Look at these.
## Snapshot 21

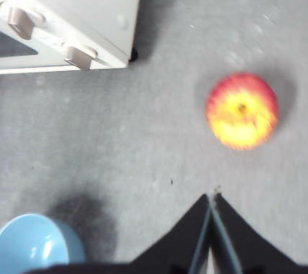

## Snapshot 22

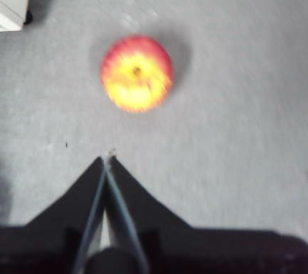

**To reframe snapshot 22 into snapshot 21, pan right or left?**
left

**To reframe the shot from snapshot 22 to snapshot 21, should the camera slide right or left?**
left

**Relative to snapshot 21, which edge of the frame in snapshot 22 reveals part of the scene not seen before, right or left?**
right

